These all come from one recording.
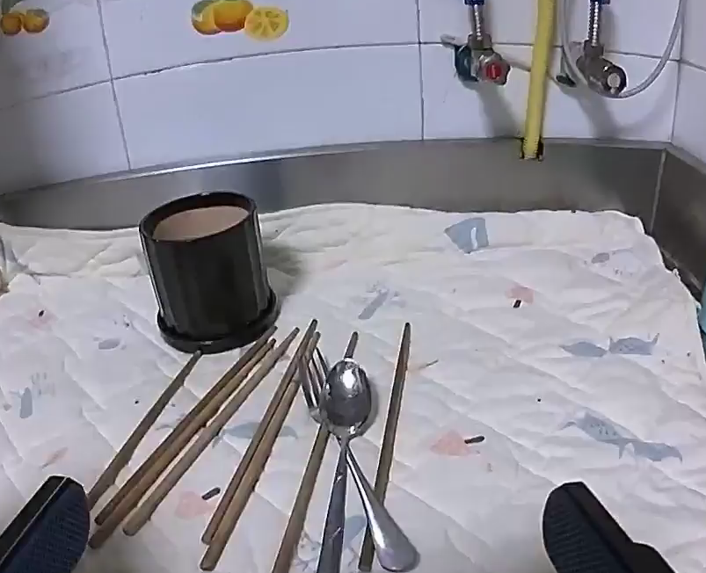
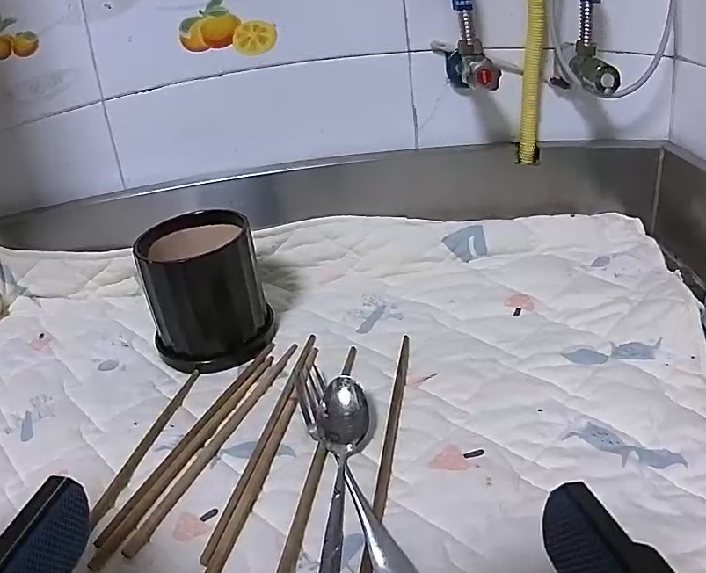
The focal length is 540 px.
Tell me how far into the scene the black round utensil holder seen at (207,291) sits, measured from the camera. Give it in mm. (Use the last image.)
~420 mm

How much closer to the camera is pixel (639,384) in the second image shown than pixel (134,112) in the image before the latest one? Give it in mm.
155 mm

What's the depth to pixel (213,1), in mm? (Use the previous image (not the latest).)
~484 mm

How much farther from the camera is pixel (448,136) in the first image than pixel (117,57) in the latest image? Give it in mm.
83 mm

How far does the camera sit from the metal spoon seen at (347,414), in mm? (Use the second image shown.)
~356 mm

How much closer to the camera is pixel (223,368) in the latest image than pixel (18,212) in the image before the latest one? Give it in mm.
102 mm

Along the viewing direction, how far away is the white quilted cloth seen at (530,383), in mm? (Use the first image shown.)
~399 mm

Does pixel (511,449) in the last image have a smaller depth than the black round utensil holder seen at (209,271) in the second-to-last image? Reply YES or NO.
YES

